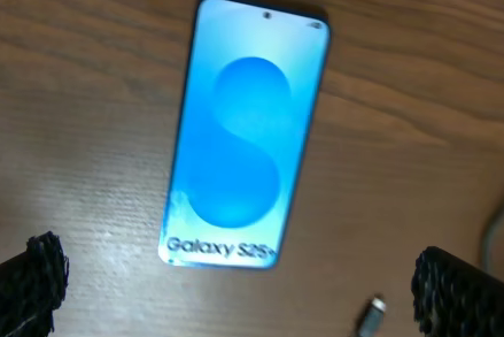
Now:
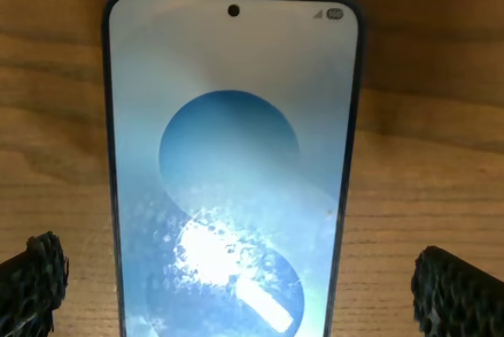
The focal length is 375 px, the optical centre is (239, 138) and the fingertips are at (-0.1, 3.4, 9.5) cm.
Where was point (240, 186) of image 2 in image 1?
[253, 112]
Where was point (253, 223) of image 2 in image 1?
[256, 134]
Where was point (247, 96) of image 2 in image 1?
[267, 62]
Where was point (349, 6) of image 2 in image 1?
[324, 23]
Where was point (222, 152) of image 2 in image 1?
[247, 91]
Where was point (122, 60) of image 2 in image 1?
[203, 32]
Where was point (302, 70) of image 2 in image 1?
[296, 53]
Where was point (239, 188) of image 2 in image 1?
[251, 112]
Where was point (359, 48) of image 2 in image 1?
[326, 46]
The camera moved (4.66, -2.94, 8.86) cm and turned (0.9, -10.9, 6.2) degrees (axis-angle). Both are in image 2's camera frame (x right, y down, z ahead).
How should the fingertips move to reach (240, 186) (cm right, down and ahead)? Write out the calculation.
In image 1: (253, 112)
Lens distortion: small
With the camera's turn undone = (253, 112) rotated by (-0.9, 10.9, -6.2) degrees = (323, 112)
Parallax in x = 323 - 240 = 83 px
Pixels from centre = 323 - 239 = 84 px
Depth = (focal length · move right - pixels from centre · move ahead) / parallax = (375 · 4.66 - 84 · 8.86) / 83 = (1747.5 - 744.24) / 83 = 1003.26 / 83 = 12.1 cm
Right of the camera = (x - centre x) · depth / focal length = (240 - 239) · 12.1 / 375 = 0.0 cm
Down from the camera = (y - centre y) · depth / focal length = (186 - 138) · 12.1 / 375 = 1.5 cm
From the fingertips = (right, down, depth) - fingertips = (0.0, 1.5, 12.1) - (-0.1, 3.4, 9.5) = (0.1, -1.9, 2.6) cm
Would closing now pinch that exact spot? no
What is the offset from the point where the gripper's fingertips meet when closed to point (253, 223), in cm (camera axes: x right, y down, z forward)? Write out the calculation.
In image 1: (256, 134)
Lens distortion: small
With the camera's turn undone = (256, 134) rotated by (-0.9, 10.9, -6.2) degrees = (329, 134)
Parallax in y = 134 - 223 = -89 px
Pixels from centre = 134 - 138 = -4 px
Depth = (focal length · move down - pixels from centre · move ahead) / parallax = (375 · (-2.94) - (-4) · 8.86) / (-89) = (-1102.5 - (-35.44)) / (-89) = -1067.06 / (-89) = 12.0 cm
Right of the camera = (x - centre x) · depth / focal length = (253 - 239) · 12.0 / 375 = 0.4 cm
Down from the camera = (y - centre y) · depth / focal length = (223 - 138) · 12.0 / 375 = 2.7 cm
From the fingertips = (right, down, depth) - fingertips = (0.4, 2.7, 12.0) - (-0.1, 3.4, 9.5) = (0.5, -0.7, 2.5) cm
Would closing now pinch that exact spot? no
